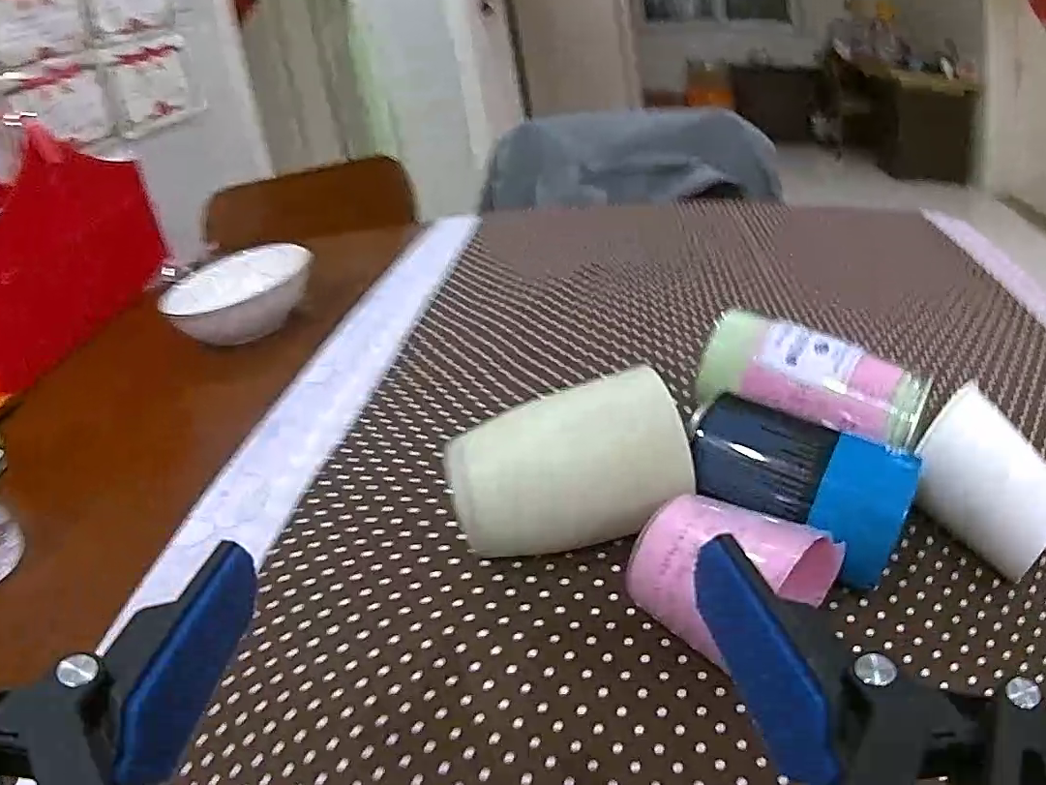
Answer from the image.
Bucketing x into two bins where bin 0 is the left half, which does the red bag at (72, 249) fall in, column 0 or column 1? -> column 0
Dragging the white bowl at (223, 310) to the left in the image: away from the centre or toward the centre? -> away from the centre
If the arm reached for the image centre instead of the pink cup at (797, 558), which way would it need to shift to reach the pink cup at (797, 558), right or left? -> right
